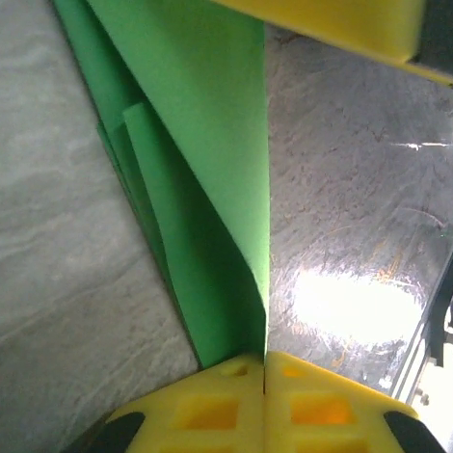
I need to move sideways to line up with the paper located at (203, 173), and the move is 1 cm to the left.
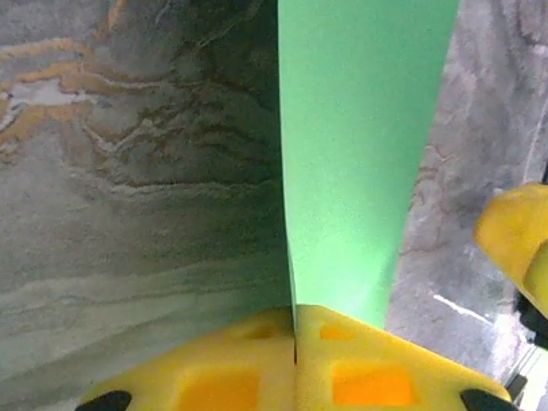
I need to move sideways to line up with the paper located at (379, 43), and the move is 2 cm to the right.
